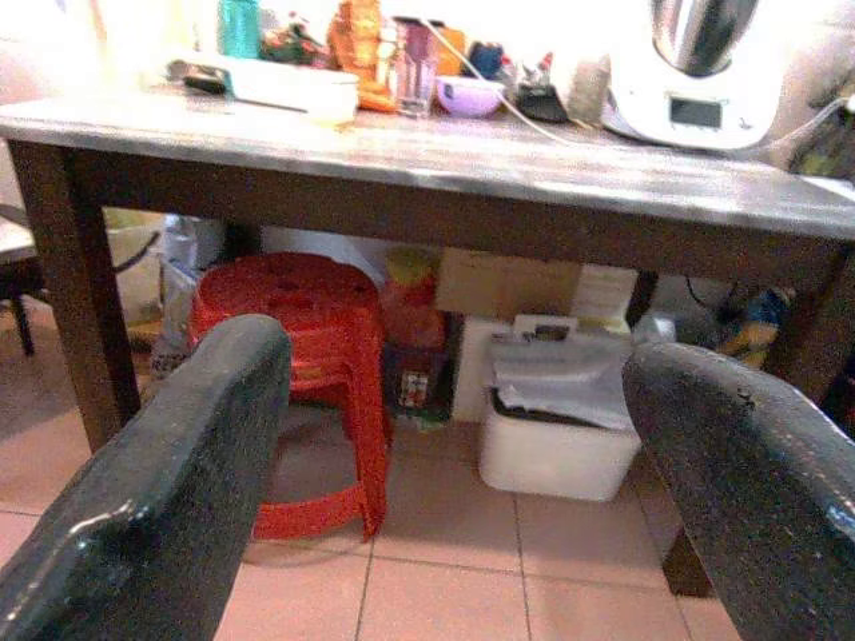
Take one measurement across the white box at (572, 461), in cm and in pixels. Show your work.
Real size ≈ 28.7 cm
Opposite edges: (482, 438), (625, 475)
Apparent size = √((625 − 482)² + (475 − 438)²) = 148 px
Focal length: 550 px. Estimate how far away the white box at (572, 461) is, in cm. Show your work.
Distance from the camera = focal length × real size / apparent size = 550 × 28.7 / 148 = 106.7 cm
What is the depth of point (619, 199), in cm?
55.8
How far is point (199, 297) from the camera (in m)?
0.800
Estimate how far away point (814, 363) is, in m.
0.685
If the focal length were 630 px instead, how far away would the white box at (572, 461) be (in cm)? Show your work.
Distance from the camera = focal length × real size / apparent size = 630 × 28.7 / 148 = 122.2 cm
